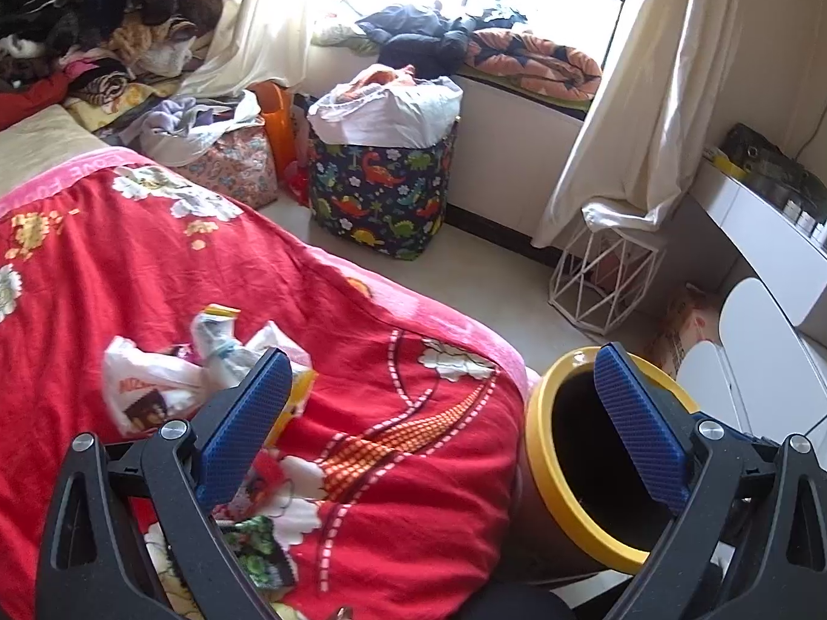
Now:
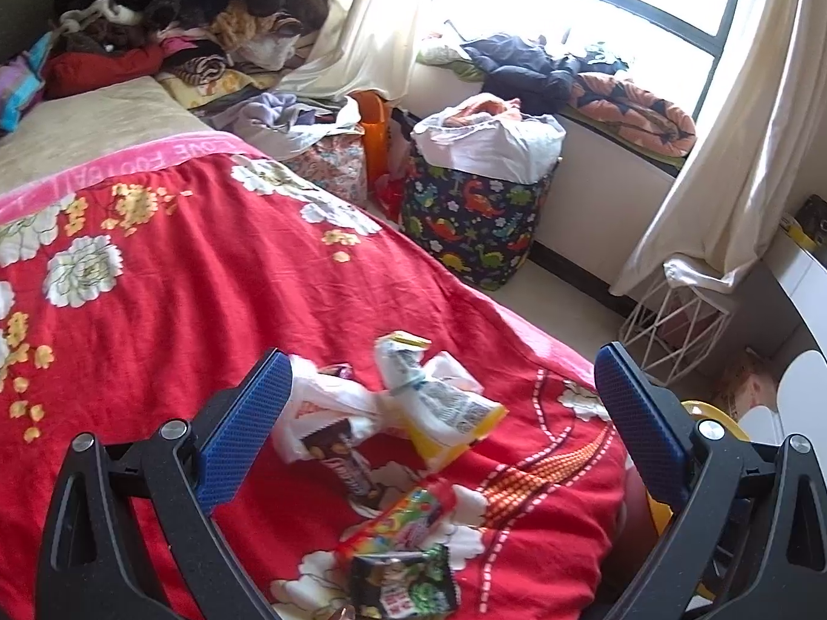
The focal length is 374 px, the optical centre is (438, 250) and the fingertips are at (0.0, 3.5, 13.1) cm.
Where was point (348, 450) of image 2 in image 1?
[163, 419]
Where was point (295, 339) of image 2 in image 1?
[147, 327]
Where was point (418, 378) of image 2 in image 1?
[224, 346]
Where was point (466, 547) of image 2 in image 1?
[302, 521]
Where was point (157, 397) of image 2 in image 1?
[40, 393]
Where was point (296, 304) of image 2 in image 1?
[152, 295]
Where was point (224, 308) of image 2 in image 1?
[91, 309]
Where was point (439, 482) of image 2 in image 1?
[266, 453]
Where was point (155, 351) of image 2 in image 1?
[42, 356]
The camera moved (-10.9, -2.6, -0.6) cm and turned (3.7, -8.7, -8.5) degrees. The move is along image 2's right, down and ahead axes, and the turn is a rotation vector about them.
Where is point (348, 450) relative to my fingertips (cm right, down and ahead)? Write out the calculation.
Same point in image 1: (163, 419)
Lens distortion: too large to triangulate
Depth ≈ 19.5 cm
Right of the camera ≈ -5.3 cm
Down from the camera ≈ 11.9 cm
Offset = (right, down, depth) - fingertips = (-5.3, 11.9, 19.5) - (0.0, 3.5, 13.1) = (-5.3, 8.4, 6.4) cm
Between the fingers? no
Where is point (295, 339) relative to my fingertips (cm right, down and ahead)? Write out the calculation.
Same point in image 1: (147, 327)
Lens distortion: too large to triangulate
Depth ≈ 29.6 cm
Right of the camera ≈ -12.1 cm
Down from the camera ≈ 7.6 cm
Offset = (right, down, depth) - fingertips = (-12.1, 7.6, 29.6) - (0.0, 3.5, 13.1) = (-12.1, 4.1, 16.5) cm
Between the fingers? no
